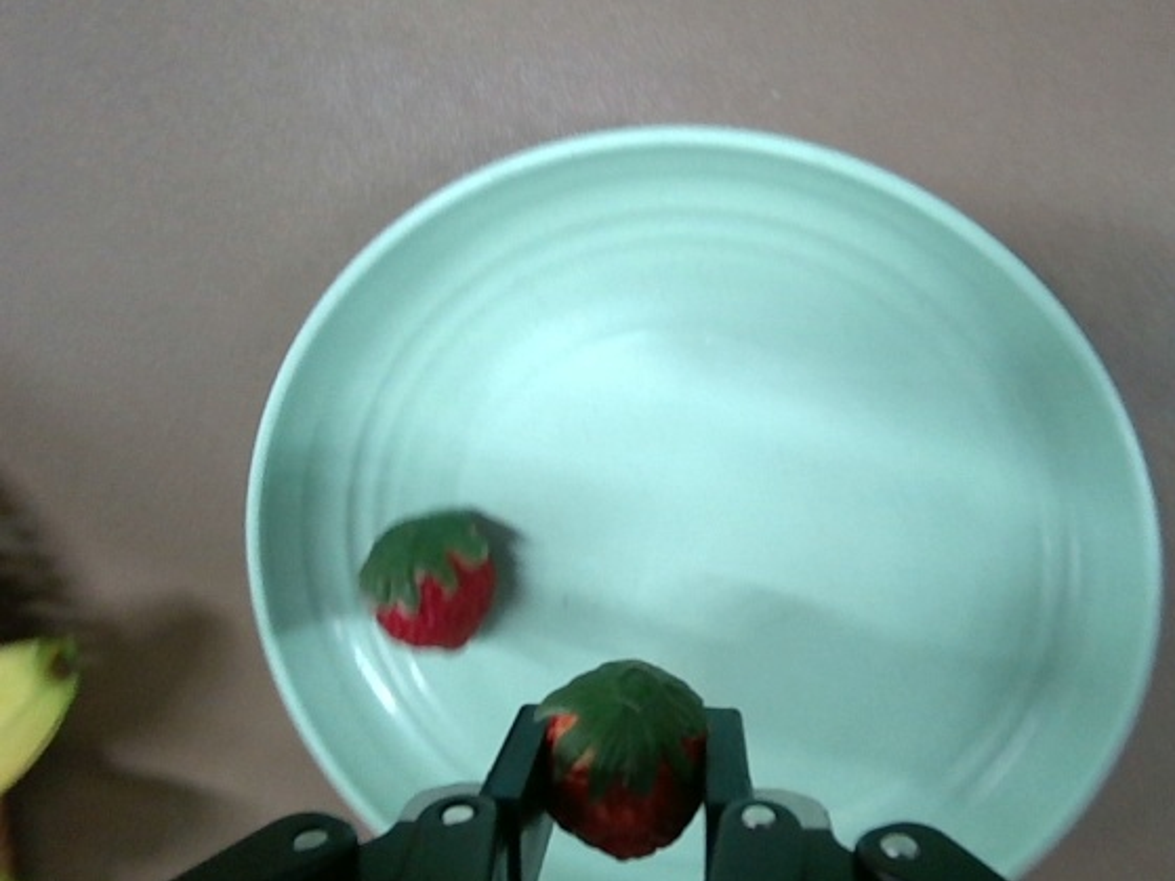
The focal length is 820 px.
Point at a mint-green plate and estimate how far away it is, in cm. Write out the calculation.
Location: (806, 457)
Endpoints: (254, 456), (1155, 522)
Apparent size = √((1155 − 254)² + (522 − 456)²) = 903 px
Physical size ≈ 18.7 cm
Depth = focal length × physical size / apparent size = 820 × 18.7 / 903 = 17.0 cm
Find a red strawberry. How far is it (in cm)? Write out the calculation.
Location: (623, 722)
Endpoints: (615, 663), (637, 855)
Apparent size = √((637 − 615)² + (855 − 663)²) = 193 px
Physical size ≈ 3.3 cm
Depth = focal length × physical size / apparent size = 820 × 3.3 / 193 = 14.0 cm
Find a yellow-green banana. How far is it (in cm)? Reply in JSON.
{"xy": [38, 678], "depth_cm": 18.0}
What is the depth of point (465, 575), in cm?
18.6
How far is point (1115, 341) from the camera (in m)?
0.18
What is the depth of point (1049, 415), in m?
0.17
